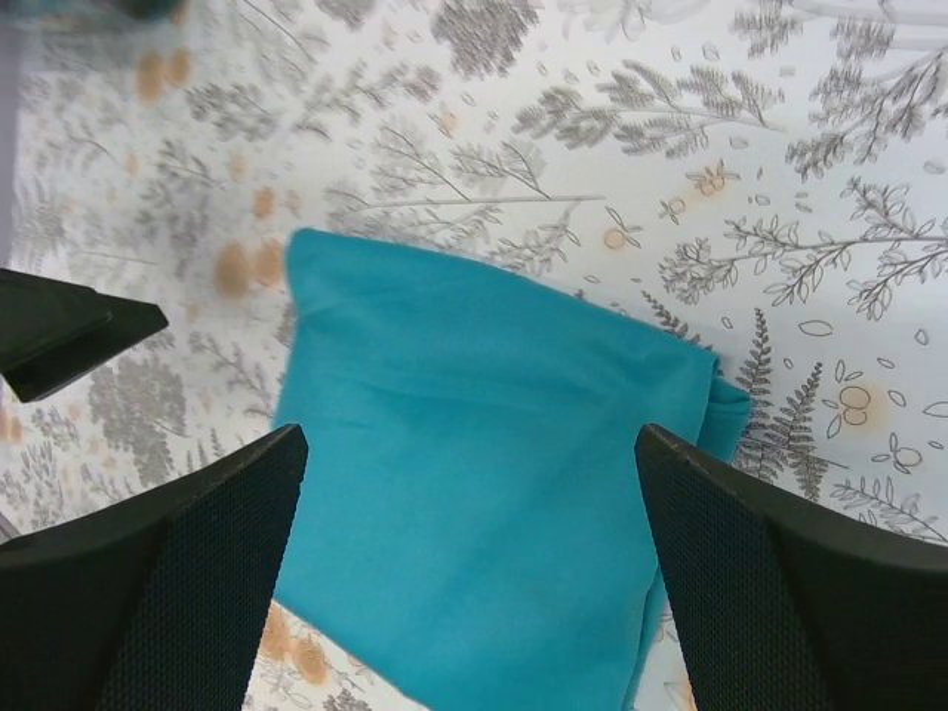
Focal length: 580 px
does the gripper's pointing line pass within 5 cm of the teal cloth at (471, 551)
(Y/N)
N.
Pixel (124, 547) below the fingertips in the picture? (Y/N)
Y.
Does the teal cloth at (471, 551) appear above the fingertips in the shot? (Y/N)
N.
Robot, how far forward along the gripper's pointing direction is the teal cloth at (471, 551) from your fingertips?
About 21 mm along the axis.
